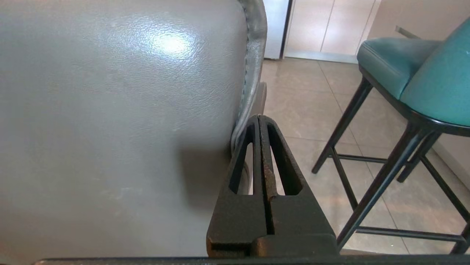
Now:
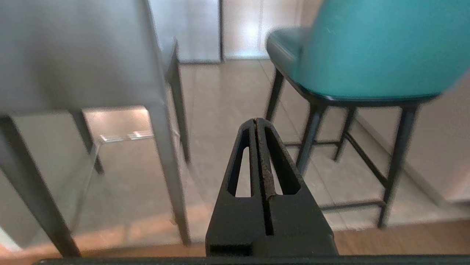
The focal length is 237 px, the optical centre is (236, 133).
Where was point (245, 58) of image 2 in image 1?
[305, 57]
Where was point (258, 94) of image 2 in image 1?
[317, 98]
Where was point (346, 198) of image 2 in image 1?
[410, 223]
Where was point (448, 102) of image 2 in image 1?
out of view
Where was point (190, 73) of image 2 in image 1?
hidden
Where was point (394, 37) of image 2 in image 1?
out of view
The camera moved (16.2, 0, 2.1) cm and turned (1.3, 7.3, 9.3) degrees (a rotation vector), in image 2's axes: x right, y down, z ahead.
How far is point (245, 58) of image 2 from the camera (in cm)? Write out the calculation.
Same point in image 1: (305, 57)
Lens distortion: small
Corrected for the turn = (305, 57) rotated by (-1.3, -7.3, -9.3) degrees = (261, 57)
Shift in x = 261 - 245 = 16 px
Pixels from centre = 261 - 236 = 25 px
Depth = (focal length * move right - pixels from centre * move ahead) / shift = (237 * 16.2 - 25 * 2.1) / 16 = (3839.4 - 52.5) / 16 = 3786.9 / 16 = 236.7 cm
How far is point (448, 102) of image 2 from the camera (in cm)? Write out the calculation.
Same point in image 1: out of view, so can't triangulate
Depth by eye: about 85.3 cm
